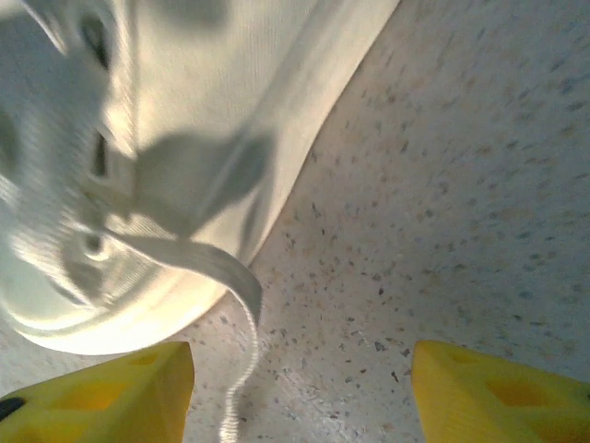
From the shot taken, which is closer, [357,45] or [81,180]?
[81,180]

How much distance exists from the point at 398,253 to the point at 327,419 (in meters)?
0.073

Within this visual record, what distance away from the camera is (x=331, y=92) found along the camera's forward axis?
0.143 meters

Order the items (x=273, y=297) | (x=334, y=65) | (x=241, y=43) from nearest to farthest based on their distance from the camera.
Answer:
(x=241, y=43) → (x=334, y=65) → (x=273, y=297)

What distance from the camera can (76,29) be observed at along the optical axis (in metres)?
0.094

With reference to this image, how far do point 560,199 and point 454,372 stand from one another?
86 mm

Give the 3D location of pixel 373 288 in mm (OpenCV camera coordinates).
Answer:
(31, 25, 142)

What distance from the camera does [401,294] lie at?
0.138 meters

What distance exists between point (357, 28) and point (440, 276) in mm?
97

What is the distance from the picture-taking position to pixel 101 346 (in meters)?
0.153

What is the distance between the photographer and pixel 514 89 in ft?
0.423

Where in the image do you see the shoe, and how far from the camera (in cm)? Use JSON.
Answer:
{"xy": [194, 101], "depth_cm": 11.0}

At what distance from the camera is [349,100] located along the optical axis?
152 millimetres

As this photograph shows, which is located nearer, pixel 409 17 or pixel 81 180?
pixel 81 180

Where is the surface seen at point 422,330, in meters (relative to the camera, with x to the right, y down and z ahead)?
(0.047, 0.039, 0.134)

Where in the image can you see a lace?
(242, 304)

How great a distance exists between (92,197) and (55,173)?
0.49 inches

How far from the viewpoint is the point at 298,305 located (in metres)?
0.154

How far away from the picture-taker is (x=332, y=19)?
12.0 centimetres
